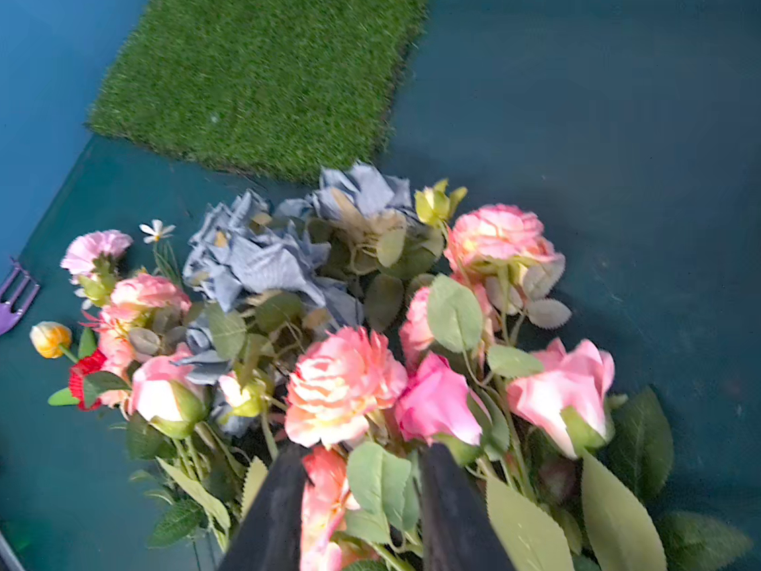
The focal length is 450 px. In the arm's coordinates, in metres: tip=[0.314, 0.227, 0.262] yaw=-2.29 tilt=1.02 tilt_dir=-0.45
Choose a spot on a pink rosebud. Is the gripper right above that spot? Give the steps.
Pink rosebud: pixel (574, 381)
Going straight down, the gripper lands at: (493, 486)
Offset right in the picture ≈ 0.049 m
Offset up in the picture ≈ 0.051 m
Picture right, in the arm's axes = (cos(yaw), sin(yaw)) = (cos(-2.29), sin(-2.29)) = (-0.659, -0.752)
Picture up, in the arm's axes = (-sin(yaw), cos(yaw)) = (0.752, -0.659)
Move = offset right × picture right + offset up × picture up = 0.049 × (-0.659, -0.752) + 0.051 × (0.752, -0.659) = (0.006, -0.070) m
Goal = tip + move = (0.314, 0.227) + (0.006, -0.070) = (0.320, 0.157) m
Distance to move = √(0.006² + (-0.070)²) = 0.070 m
Lined up (within 0.02 m)? 0.070 ≥ 0.02, so no
